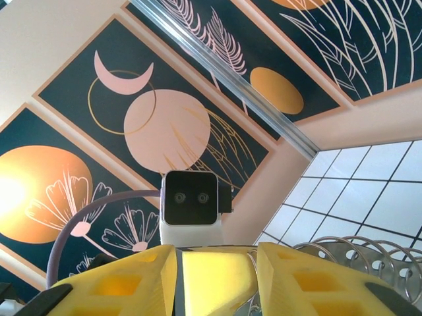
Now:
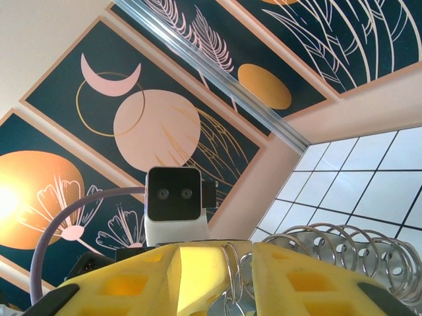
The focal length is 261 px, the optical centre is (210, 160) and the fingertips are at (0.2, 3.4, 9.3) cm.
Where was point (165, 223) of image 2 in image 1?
[181, 227]
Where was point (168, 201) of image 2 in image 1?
[184, 205]
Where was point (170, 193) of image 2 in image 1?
[187, 197]
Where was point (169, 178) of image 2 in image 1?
[186, 182]
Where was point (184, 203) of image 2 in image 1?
[200, 207]
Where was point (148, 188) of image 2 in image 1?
[165, 191]
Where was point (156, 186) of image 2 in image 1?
[173, 190]
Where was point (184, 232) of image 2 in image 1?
[200, 236]
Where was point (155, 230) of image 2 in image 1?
[171, 234]
